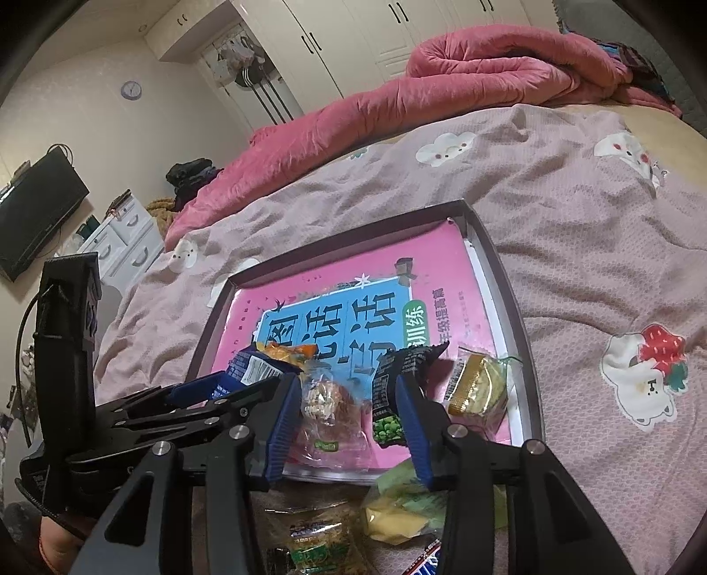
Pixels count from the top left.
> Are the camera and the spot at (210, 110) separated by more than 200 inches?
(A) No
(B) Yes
A
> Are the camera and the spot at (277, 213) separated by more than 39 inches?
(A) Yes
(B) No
B
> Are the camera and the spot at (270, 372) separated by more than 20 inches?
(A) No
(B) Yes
A
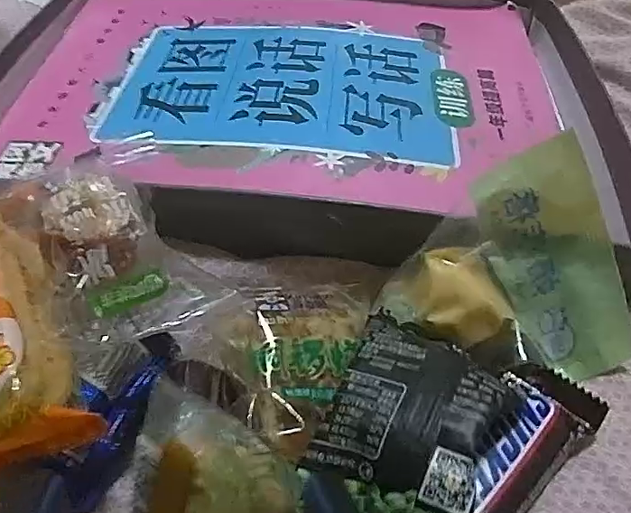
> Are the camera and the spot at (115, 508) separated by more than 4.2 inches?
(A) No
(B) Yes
B
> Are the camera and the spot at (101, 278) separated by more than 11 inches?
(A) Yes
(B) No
B
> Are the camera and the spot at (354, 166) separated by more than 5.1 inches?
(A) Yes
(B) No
A
